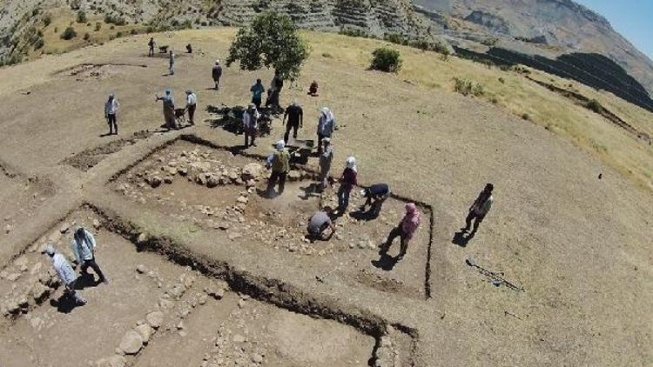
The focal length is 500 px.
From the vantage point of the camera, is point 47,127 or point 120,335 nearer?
point 120,335

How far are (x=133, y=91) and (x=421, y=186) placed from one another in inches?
692

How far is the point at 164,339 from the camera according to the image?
41.5 ft

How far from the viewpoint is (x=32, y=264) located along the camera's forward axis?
14.1 m

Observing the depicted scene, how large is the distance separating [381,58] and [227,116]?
20277 mm

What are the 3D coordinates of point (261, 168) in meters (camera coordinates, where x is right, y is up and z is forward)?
(-2.52, 0.59, 19.42)

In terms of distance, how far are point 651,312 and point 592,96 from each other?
69.9 m

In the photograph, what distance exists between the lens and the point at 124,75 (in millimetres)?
31438

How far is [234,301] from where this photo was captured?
1397cm

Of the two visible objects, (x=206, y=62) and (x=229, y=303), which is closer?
(x=229, y=303)

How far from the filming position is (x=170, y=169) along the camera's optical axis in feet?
61.5

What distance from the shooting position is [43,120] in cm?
2423

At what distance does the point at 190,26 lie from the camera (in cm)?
6006

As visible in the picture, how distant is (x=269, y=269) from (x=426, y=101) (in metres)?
21.3

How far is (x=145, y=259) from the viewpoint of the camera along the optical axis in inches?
585

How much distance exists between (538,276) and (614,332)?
271 centimetres

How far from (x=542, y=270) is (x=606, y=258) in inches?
154

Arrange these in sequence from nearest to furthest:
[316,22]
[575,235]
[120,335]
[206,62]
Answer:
[120,335] < [575,235] < [206,62] < [316,22]

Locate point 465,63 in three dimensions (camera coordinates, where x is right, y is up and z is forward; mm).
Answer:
(15258, 13154, 54844)

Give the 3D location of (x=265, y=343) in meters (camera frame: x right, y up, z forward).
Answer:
(-1.58, -4.13, 12.83)

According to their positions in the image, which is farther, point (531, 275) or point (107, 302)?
point (531, 275)

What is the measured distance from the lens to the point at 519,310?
14.8 metres

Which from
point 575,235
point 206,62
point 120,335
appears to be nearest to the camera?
point 120,335
